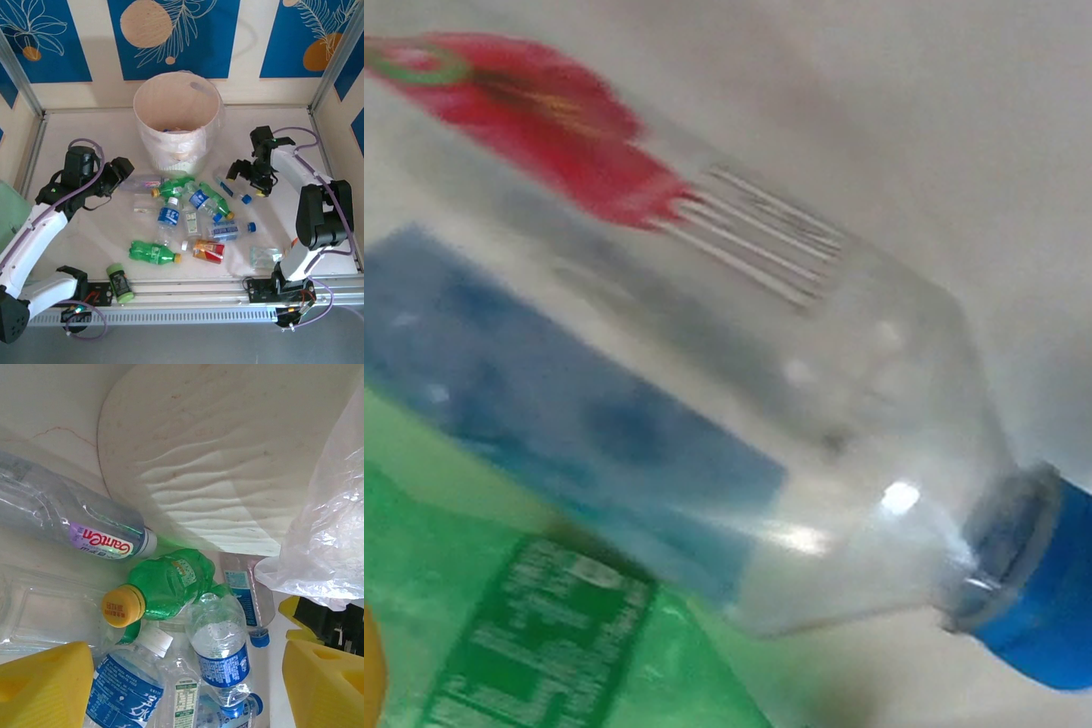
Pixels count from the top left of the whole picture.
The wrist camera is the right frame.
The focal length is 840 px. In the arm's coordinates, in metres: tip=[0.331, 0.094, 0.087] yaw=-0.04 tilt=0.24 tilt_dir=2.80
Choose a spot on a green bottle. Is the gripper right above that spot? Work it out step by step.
Green bottle: pixel (528, 691)
Where the gripper would land: (873, 383)
Gap right in the image ≈ -0.055 m
Gap up in the image ≈ -0.047 m
Image right, in the arm's axes = (cos(yaw), sin(yaw)) = (cos(-0.04), sin(-0.04)) = (0.999, -0.040)
Image up, in the arm's axes = (-sin(yaw), cos(yaw)) = (0.040, 0.999)
Move = gap right × image right + gap up × image up = -0.055 × (0.999, -0.040) + (-0.047) × (0.040, 0.999) = (-0.057, -0.045) m
Goal = tip + move = (0.331, 0.094) + (-0.057, -0.045) = (0.274, 0.049) m
Length of the move = √((-0.057)² + (-0.045)²) = 0.073 m
Lined up (within 0.02 m)? 0.073 ≥ 0.02, so no
